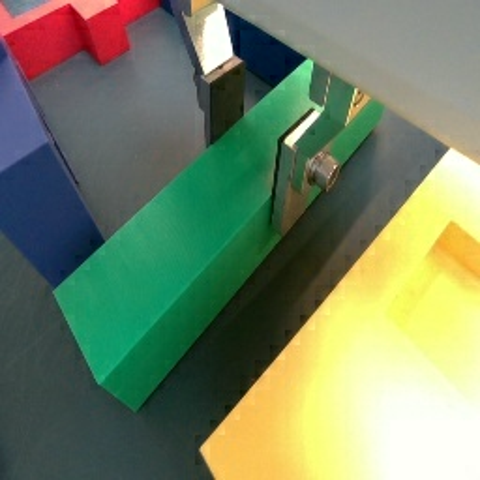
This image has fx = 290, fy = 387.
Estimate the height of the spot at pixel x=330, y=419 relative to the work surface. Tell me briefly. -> It's 2.1 inches up.
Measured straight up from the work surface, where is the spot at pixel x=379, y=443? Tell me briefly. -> Its height is 2.1 inches.
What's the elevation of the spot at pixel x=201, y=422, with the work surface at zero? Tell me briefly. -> It's 0.0 inches up.
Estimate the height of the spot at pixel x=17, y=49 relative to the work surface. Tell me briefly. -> Its height is 0.7 inches.
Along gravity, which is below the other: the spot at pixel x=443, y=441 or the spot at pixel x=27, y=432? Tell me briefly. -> It's the spot at pixel x=27, y=432.
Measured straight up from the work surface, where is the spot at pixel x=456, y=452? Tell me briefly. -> It's 2.1 inches up.
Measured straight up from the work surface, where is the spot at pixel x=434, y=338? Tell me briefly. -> Its height is 1.8 inches.
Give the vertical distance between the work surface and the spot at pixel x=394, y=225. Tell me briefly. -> It's 2.1 inches up.
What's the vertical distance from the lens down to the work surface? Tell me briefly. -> It's 5.4 inches up.
